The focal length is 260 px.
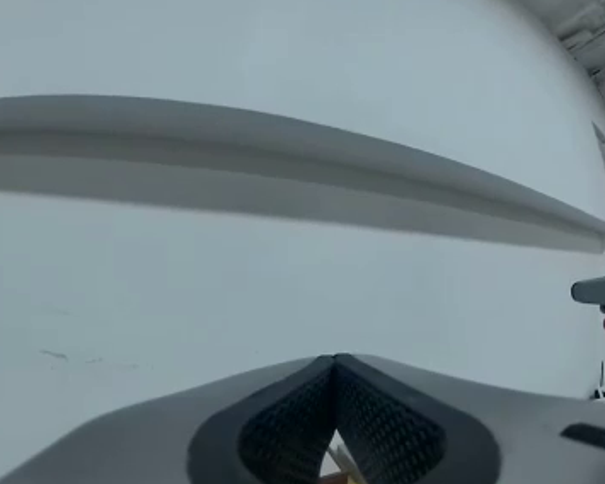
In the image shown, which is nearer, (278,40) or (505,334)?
(278,40)

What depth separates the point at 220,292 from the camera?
53.8 centimetres

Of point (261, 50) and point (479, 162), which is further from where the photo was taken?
point (479, 162)

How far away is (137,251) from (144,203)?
0.103 m

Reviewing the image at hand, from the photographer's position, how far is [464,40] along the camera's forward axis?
0.631m

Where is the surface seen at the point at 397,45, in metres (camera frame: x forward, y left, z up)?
(0.536, -0.239, 0.517)

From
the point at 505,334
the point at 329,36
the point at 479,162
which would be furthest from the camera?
the point at 505,334

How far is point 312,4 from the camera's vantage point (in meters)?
0.485

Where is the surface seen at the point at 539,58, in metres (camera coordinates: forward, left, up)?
(0.835, -1.236, 0.979)

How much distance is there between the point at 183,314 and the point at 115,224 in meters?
0.243

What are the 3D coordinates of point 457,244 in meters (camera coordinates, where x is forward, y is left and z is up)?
(0.710, -0.479, -0.011)

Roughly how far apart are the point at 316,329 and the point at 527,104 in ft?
3.639

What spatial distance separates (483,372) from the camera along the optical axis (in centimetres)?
68.4

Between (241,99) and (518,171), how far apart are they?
0.798 metres

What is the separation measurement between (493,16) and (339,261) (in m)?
1.365

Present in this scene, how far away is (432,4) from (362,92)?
61.0 centimetres

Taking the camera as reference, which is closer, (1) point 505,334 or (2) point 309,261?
(2) point 309,261

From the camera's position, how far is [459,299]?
27.14 inches

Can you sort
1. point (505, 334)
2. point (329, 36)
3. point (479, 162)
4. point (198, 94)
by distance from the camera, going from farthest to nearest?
point (505, 334), point (479, 162), point (329, 36), point (198, 94)

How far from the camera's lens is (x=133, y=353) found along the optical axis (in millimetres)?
479

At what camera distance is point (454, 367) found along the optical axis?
65.7 cm

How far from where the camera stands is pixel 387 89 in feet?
1.661

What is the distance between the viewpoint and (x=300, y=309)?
1.882 feet
